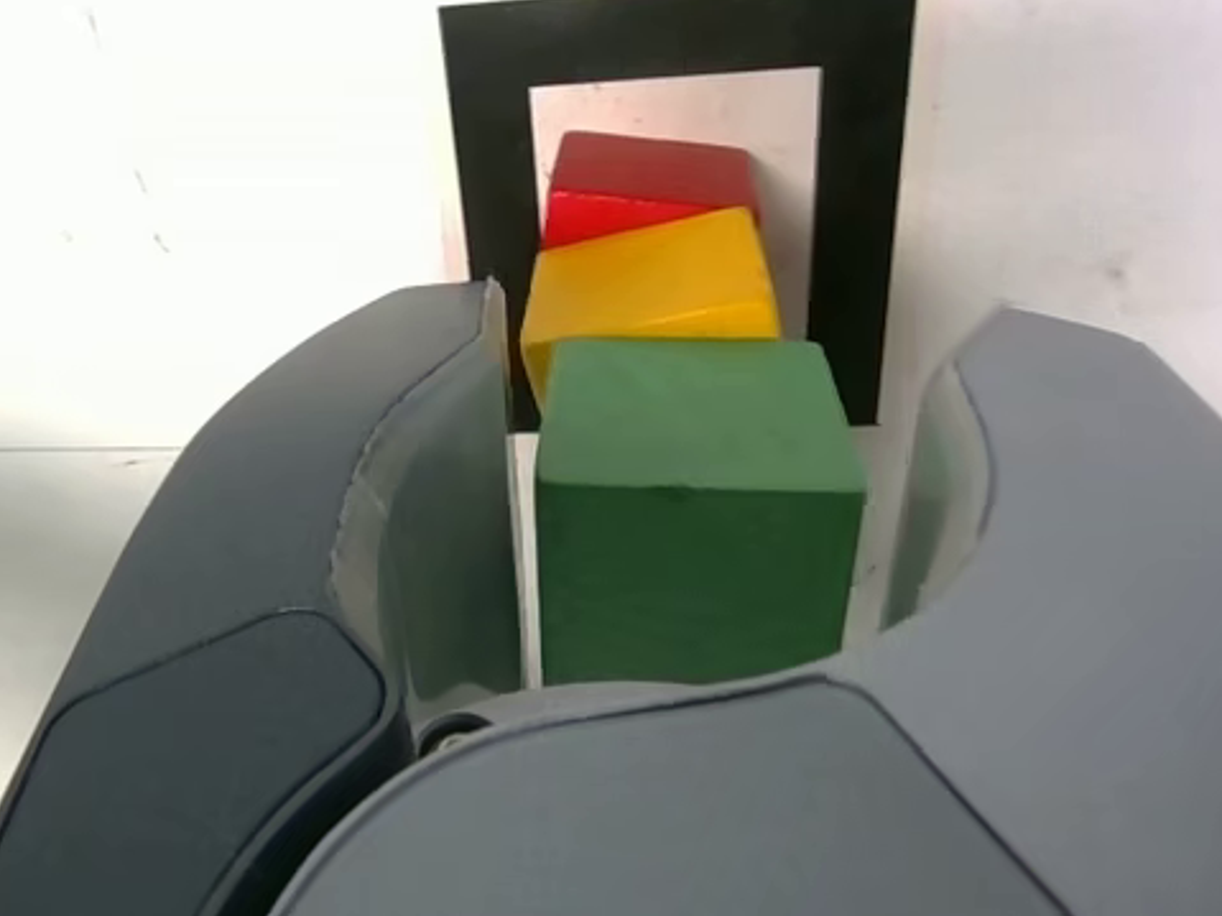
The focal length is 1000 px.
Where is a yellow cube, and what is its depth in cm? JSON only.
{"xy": [690, 279], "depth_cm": 16.3}
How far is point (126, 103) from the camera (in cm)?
23.1
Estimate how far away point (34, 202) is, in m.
0.25
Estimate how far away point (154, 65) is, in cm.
22.6
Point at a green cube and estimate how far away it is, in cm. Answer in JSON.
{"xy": [679, 593], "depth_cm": 12.2}
